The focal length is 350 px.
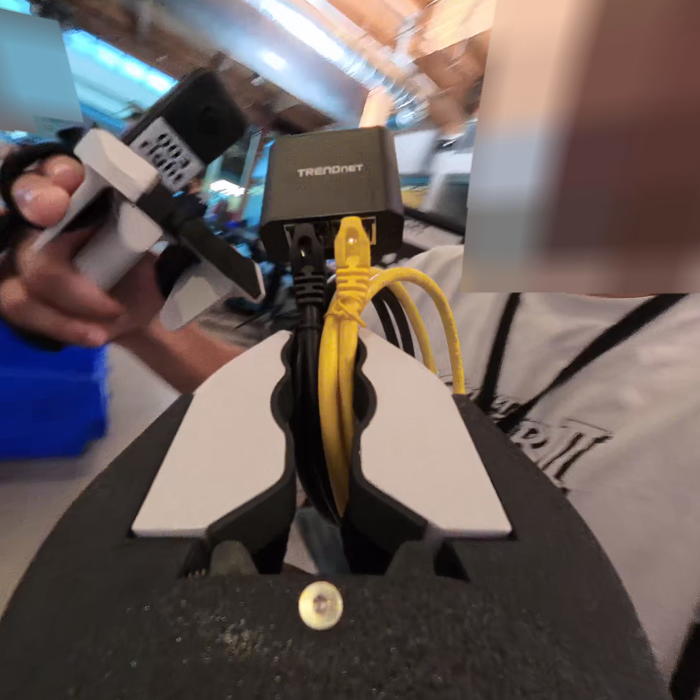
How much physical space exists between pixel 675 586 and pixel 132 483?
40.0 centimetres

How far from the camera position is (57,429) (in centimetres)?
32.6

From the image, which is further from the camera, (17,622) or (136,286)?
(136,286)

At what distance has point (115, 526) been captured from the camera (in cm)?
5.9

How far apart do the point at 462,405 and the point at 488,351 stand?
0.316 meters

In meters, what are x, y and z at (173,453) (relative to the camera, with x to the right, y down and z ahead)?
(-0.039, 0.023, 0.074)

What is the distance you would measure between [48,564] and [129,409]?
1.595 feet

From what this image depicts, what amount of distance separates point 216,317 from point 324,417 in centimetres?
359.5

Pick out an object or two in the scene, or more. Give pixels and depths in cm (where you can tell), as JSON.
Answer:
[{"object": "yellow cord", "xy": [336, 395]}, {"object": "black cord", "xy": [306, 395]}, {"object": "black switch", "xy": [331, 176], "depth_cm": 13.4}]

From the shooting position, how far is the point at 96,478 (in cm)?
6.7

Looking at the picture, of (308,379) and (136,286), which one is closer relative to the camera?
(308,379)

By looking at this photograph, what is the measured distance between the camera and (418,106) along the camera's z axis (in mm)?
3970

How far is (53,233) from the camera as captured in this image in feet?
0.461

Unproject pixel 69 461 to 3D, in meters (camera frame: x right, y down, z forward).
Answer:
(-0.294, 0.117, 0.344)

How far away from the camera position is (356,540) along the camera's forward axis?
183 mm

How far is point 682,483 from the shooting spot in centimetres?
29.4

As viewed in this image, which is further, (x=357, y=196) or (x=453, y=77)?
(x=453, y=77)

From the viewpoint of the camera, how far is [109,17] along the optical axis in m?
4.860
